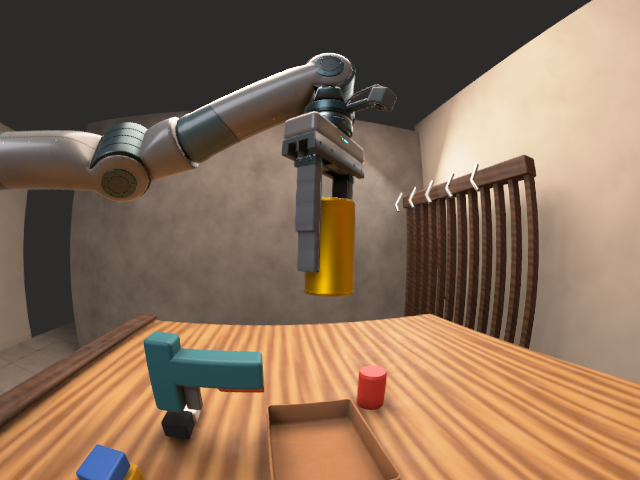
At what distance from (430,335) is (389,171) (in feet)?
5.342

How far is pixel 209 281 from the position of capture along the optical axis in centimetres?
183.8

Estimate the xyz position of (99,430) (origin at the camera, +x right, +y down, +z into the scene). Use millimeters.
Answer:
(-391, 338, 242)

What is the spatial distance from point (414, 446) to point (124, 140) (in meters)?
0.654

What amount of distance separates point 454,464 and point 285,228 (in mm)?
1840

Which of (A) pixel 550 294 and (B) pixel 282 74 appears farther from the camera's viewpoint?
(A) pixel 550 294

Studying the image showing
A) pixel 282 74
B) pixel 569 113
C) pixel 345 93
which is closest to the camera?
pixel 282 74

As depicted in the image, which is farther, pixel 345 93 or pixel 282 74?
pixel 345 93

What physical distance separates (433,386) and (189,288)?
5.985 feet

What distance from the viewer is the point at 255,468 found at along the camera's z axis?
0.269 metres

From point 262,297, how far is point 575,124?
2.336 meters

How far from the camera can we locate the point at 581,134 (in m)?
0.715

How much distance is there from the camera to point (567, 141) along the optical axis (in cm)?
81.1

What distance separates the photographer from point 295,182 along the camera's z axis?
6.560ft

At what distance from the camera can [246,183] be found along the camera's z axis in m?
1.919

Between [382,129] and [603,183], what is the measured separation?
1868 millimetres

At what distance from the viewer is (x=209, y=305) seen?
6.003 feet

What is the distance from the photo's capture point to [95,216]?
162.3 cm

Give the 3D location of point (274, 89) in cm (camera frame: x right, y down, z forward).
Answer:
(-5.9, -19.7, 29.3)

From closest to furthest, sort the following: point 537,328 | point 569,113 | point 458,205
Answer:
point 569,113 → point 537,328 → point 458,205

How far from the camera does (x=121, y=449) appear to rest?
22.4 centimetres

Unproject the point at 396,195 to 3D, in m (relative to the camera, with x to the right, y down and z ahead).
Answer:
(0.676, -0.393, 2.181)

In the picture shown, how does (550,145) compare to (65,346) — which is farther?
(65,346)
